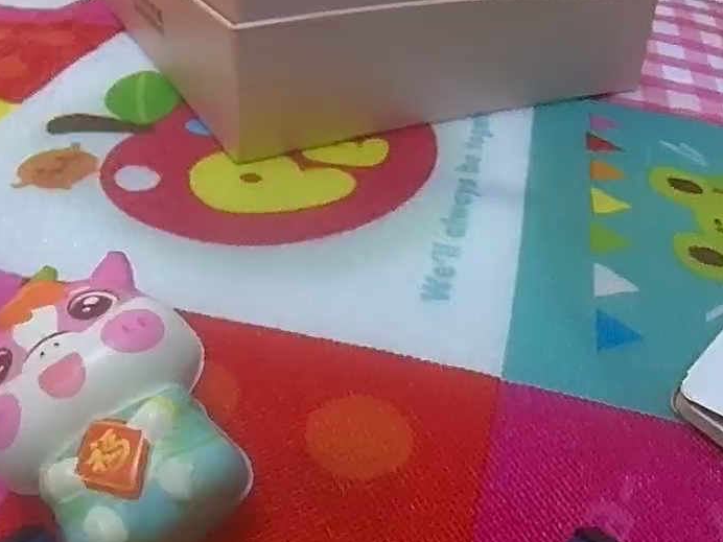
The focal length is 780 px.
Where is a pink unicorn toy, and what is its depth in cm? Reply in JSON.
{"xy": [88, 418], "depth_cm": 13.8}
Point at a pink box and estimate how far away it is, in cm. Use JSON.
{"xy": [292, 60], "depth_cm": 24.5}
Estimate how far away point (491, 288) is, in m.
0.212
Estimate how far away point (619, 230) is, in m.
0.237
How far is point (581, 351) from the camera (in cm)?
19.4
